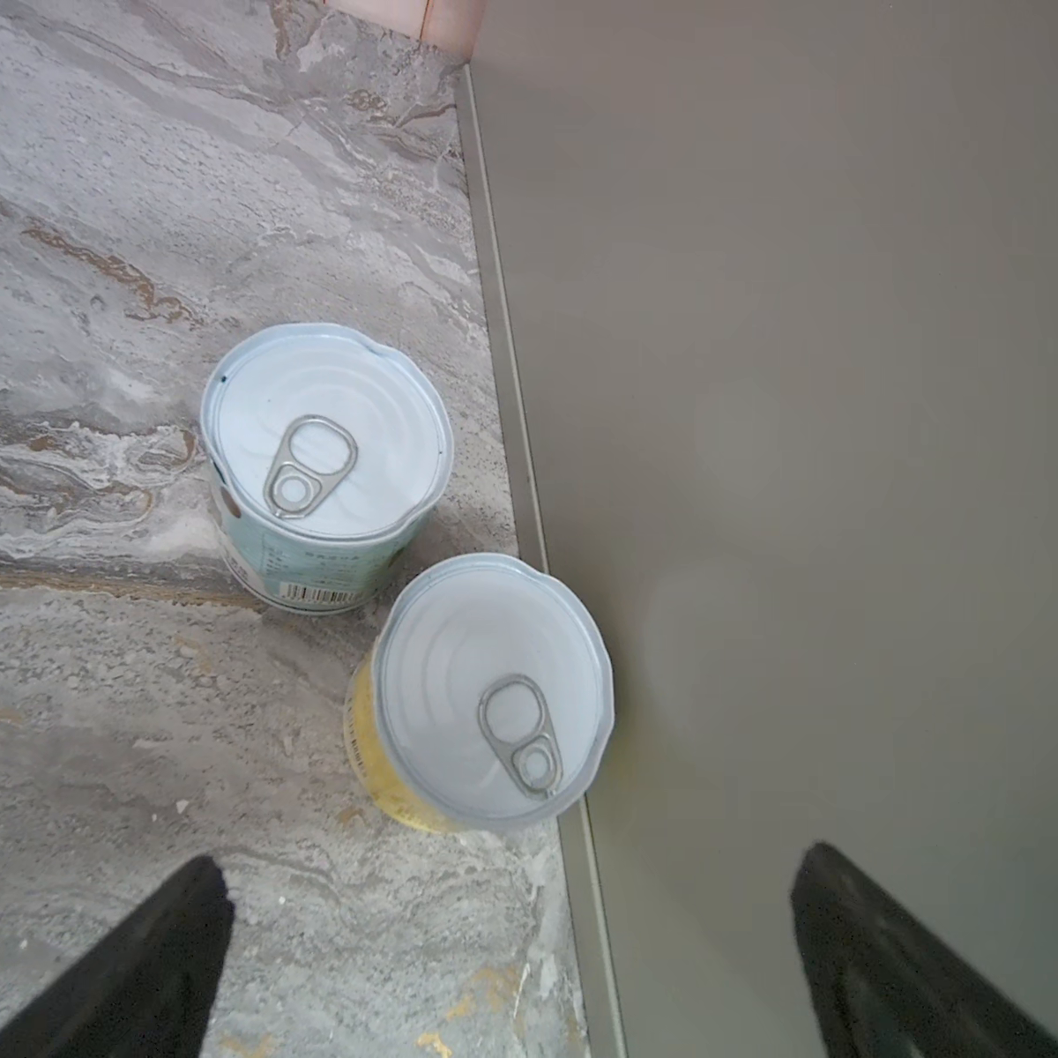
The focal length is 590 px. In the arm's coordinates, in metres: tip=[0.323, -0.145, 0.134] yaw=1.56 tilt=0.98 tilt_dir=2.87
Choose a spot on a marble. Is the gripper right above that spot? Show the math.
Marble: at (6, 204)
Where the gripper would land: (371, 877)
Error right in the picture ≈ -0.166 m
Error up in the picture ≈ 0.225 m
Picture right, in the arm's axes = (cos(yaw), sin(yaw)) = (cos(1.56), sin(1.56)) = (0.011, 1.000)
Picture up, in the arm's axes = (-sin(yaw), cos(yaw)) = (-1.000, 0.011)
Move = error right * picture right + error up * picture up = -0.166 * (0.011, 1.000) + 0.225 * (-1.000, 0.011) = (-0.227, -0.164) m
Target = tip + move = (0.323, -0.145) + (-0.227, -0.164) = (0.096, -0.309) m
Distance to move = sqrt((-0.227)^2 + (-0.164)^2) = 0.280 m
Lined up (within 0.02 m)? 0.280 >= 0.02, so no
